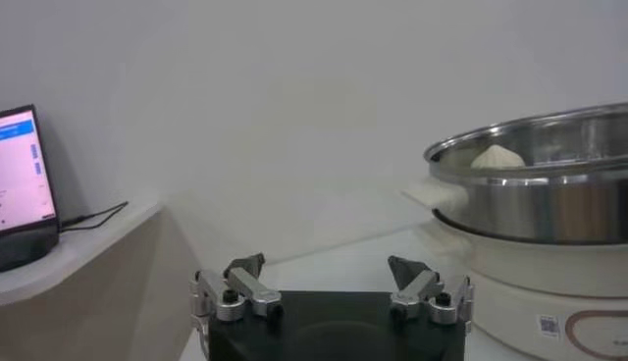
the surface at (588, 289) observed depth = 0.287 m
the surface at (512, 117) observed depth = 0.683 m
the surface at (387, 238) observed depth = 0.703 m
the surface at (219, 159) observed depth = 0.689 m
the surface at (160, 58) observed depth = 0.644 m
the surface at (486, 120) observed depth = 0.685 m
